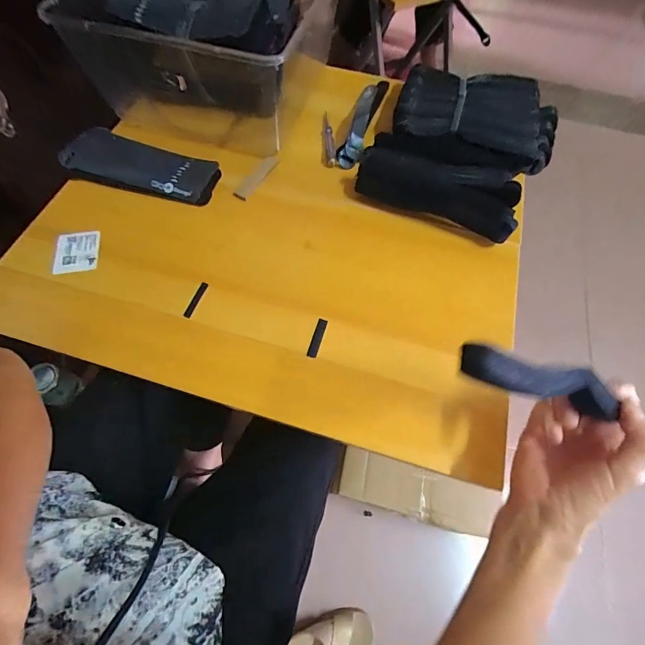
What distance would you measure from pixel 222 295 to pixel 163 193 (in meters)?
0.174

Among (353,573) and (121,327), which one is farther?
(353,573)

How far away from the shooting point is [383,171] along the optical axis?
477 millimetres

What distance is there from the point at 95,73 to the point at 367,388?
51.9 cm

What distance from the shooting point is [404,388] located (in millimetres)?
368

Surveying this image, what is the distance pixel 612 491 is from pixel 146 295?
1.507ft

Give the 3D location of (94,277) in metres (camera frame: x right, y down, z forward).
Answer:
(-0.265, -0.053, 0.417)

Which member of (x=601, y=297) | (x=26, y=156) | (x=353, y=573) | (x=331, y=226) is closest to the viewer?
(x=331, y=226)

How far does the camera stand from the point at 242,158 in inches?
20.22

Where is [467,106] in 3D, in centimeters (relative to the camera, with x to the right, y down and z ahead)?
(22.2, -33.1, 55.0)

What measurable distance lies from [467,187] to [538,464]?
1.061ft

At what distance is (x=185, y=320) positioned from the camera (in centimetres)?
40.1

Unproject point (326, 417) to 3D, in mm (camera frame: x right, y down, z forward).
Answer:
(4, 94, 355)

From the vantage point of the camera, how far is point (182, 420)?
546 mm

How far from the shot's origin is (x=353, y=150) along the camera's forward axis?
0.516 m

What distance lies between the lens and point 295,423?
35.4cm

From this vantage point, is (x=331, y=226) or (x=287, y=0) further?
(x=287, y=0)

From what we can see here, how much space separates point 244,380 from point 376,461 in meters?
0.366

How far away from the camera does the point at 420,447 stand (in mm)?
346

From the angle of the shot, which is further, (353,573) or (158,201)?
(353,573)

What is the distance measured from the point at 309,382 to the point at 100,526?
21.0 cm

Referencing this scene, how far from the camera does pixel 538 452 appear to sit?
0.972 ft

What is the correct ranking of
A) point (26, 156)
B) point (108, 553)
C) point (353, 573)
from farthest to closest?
point (353, 573) > point (26, 156) > point (108, 553)
